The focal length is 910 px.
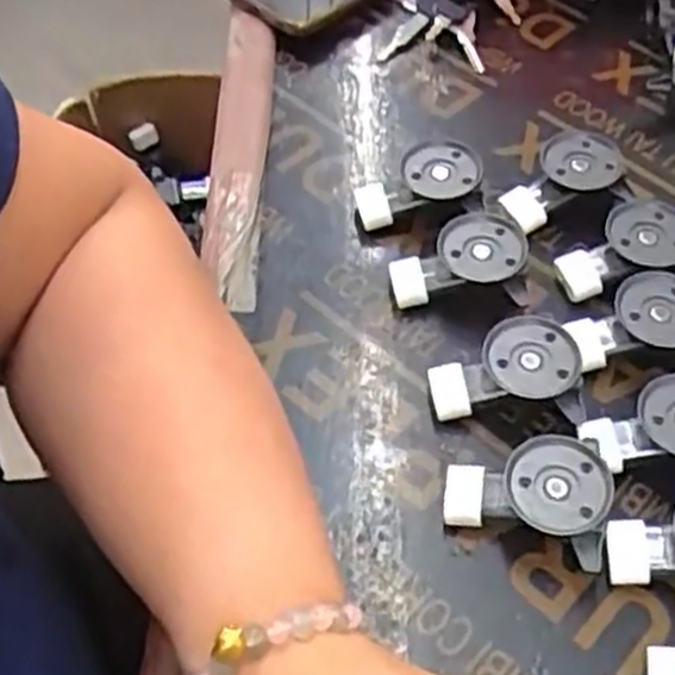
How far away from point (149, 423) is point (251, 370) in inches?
2.47

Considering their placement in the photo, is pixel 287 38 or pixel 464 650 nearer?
pixel 464 650

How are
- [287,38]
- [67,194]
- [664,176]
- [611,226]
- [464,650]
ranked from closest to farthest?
[464,650] < [67,194] < [611,226] < [664,176] < [287,38]

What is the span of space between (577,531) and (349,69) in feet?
1.084

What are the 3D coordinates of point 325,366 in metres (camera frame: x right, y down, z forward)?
(-0.005, 0.013, 0.433)

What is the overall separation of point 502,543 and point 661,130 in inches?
11.11

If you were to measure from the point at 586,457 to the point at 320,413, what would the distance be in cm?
12.1

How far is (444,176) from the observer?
0.470 metres

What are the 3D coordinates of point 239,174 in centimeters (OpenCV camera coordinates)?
(-5.2, -8.8, 49.3)

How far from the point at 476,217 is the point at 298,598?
0.224m

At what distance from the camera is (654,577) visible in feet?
1.187

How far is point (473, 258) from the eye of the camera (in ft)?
1.437

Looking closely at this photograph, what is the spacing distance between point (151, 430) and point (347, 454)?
99 mm

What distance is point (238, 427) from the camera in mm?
356

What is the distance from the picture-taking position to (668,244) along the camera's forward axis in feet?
1.428

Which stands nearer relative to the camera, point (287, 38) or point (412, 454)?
point (412, 454)

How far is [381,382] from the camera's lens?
428mm

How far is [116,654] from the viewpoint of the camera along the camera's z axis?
444 mm

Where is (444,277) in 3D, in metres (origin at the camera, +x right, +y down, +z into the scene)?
(0.052, -0.029, 0.437)

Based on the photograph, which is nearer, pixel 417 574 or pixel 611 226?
pixel 417 574

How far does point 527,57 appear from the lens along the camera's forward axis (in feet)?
1.874

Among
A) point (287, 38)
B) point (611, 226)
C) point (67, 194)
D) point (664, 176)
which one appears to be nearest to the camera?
point (67, 194)

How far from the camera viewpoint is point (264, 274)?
0.470 m
